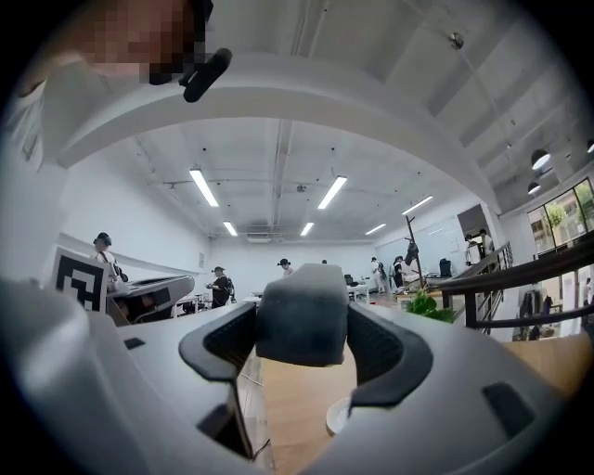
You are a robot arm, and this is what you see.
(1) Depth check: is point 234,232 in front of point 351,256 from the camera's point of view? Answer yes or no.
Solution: yes
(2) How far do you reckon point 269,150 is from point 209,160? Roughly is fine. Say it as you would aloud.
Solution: four feet
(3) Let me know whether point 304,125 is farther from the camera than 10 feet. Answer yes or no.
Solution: no
